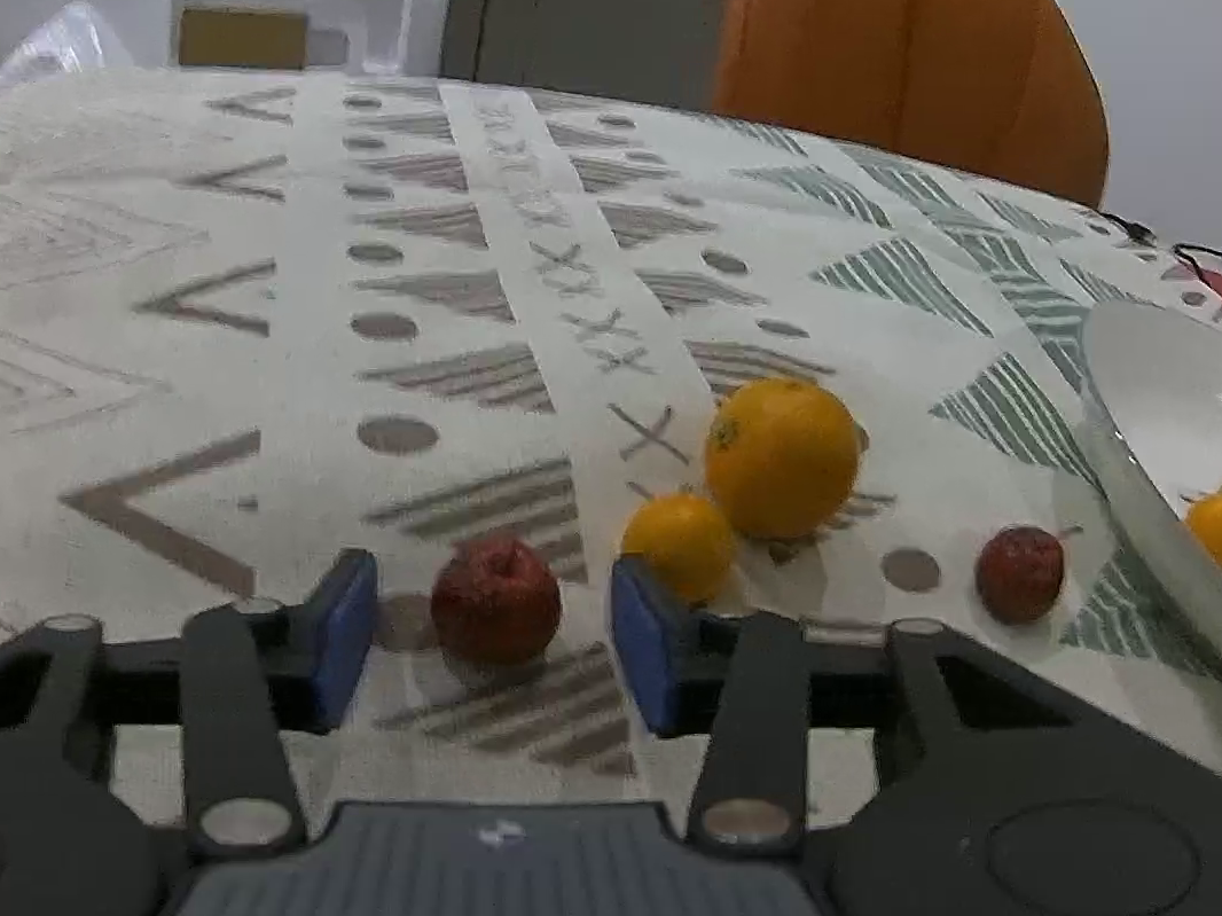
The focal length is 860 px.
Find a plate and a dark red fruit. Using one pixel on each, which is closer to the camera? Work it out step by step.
Plate: pixel (1193, 407), depth ≈ 25.8 cm
Dark red fruit: pixel (496, 596), depth ≈ 15.2 cm
Compare the depths: 15.2 < 25.8
Closer to the camera: dark red fruit
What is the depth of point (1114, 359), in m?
0.244
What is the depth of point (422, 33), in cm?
153.9
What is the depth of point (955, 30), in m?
0.689
